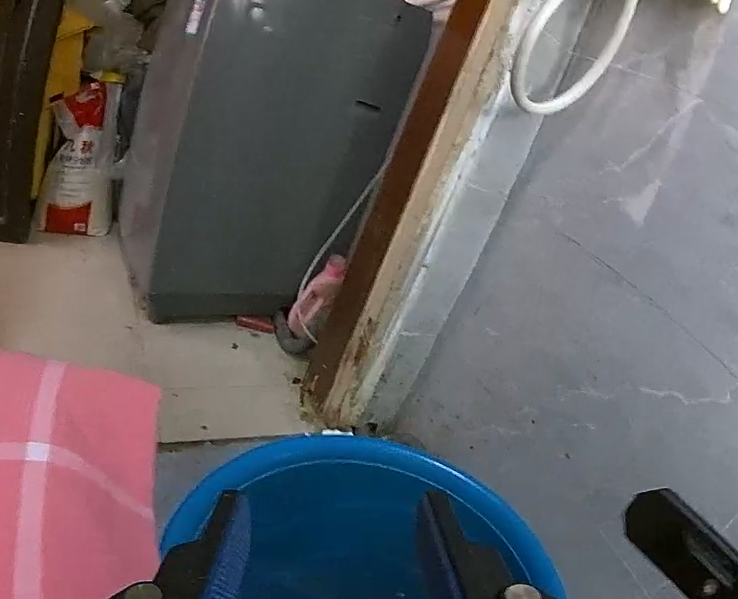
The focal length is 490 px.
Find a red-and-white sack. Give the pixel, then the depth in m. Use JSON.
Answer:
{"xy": [82, 165], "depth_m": 1.222}

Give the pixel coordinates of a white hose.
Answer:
[629, 12]

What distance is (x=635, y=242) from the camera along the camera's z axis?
61.2cm

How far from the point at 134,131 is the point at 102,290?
463 mm

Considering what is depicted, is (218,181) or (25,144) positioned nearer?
(218,181)

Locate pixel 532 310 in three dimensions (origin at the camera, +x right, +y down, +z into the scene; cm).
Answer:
(26.6, 1.1, 75.8)

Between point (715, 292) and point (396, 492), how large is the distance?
0.481 m

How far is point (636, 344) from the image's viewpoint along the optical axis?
598mm

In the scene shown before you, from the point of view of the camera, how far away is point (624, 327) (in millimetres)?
616

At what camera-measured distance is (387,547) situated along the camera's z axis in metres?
0.380

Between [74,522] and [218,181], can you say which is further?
[218,181]

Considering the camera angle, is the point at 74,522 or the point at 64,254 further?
the point at 64,254

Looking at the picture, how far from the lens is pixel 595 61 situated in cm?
61.1

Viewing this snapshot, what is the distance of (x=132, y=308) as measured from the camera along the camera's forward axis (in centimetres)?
110.3

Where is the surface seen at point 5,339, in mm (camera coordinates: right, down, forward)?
(-789, 54, 839)

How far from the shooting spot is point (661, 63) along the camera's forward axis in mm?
563

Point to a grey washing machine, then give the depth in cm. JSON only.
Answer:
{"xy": [279, 141], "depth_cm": 98.6}

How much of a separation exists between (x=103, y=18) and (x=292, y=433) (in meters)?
1.309

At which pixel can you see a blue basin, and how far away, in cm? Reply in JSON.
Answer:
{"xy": [516, 543], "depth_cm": 31.6}

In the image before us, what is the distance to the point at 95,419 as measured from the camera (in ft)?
0.605

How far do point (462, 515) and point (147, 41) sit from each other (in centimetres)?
141.9
